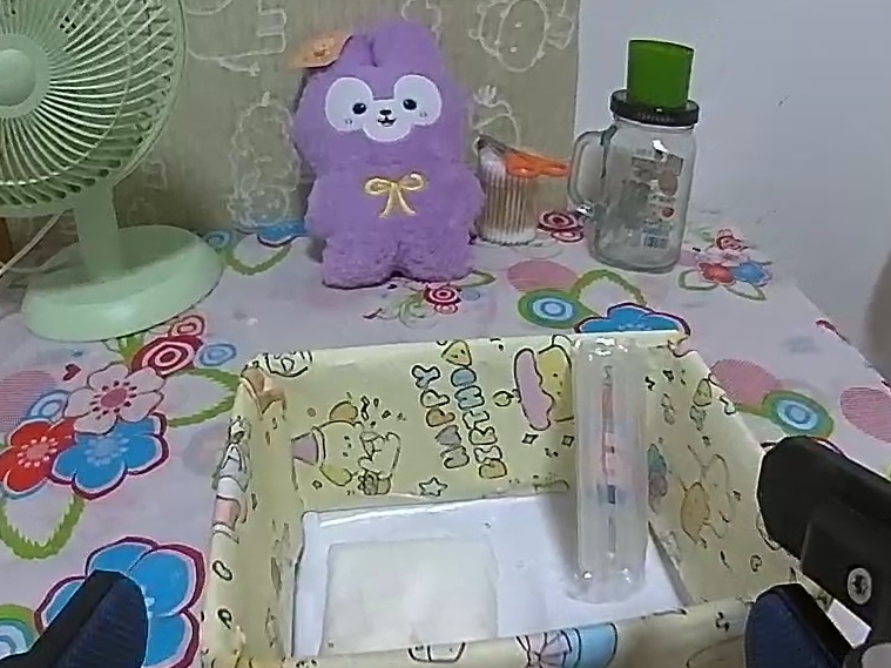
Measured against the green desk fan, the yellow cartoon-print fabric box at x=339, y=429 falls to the right in the image.
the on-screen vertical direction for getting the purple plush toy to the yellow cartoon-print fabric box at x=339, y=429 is down
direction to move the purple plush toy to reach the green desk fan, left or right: left
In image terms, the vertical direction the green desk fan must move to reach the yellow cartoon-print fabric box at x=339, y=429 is down.
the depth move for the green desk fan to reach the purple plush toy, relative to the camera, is farther
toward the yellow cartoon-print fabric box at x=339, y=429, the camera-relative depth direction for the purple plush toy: closer
